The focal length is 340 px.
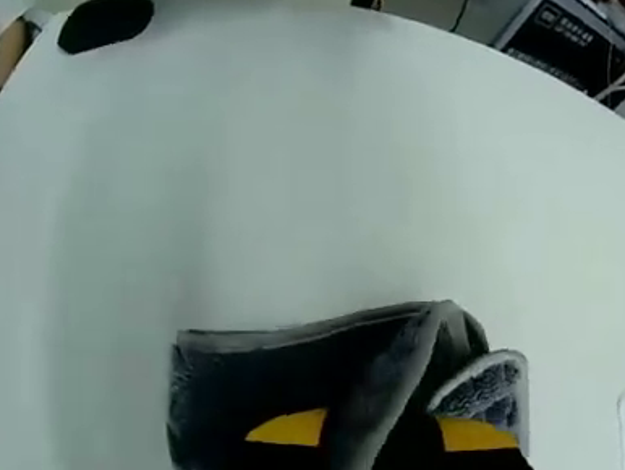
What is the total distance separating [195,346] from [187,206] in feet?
0.263

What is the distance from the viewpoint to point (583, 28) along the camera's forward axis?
119.7 centimetres

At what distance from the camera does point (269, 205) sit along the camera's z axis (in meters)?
0.202

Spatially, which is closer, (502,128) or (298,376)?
(298,376)

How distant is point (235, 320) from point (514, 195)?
0.776 ft

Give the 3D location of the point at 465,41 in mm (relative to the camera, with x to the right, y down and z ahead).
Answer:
(180, -251, 349)

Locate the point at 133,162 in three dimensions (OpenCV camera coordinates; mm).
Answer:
(-119, -47, 198)

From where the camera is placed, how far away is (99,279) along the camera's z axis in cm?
16.5

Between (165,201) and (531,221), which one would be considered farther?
(531,221)

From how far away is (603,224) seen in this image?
268 mm

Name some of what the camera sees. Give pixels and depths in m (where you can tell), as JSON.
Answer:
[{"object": "towel", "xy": [347, 378]}, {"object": "bare table", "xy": [347, 143], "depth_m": 0.233}]

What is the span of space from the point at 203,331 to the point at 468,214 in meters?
0.193

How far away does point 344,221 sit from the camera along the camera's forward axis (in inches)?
8.13

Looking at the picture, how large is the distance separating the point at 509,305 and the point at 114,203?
26.9 centimetres

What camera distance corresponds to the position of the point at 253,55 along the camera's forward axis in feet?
0.843

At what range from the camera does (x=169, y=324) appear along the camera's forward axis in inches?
6.45

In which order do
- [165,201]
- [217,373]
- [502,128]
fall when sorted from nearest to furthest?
[217,373] < [165,201] < [502,128]

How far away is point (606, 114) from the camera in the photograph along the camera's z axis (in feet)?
1.325
